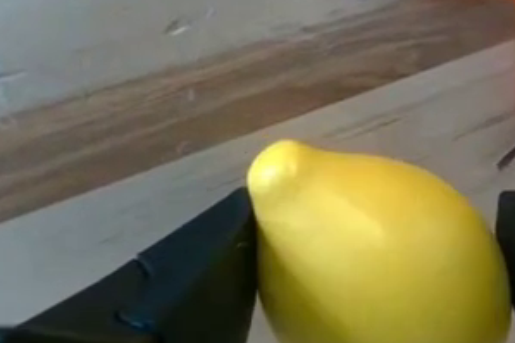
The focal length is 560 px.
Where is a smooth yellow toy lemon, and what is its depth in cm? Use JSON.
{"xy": [383, 278], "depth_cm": 8.3}
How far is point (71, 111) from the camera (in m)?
0.101
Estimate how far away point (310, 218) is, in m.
0.087
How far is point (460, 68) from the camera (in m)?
0.126
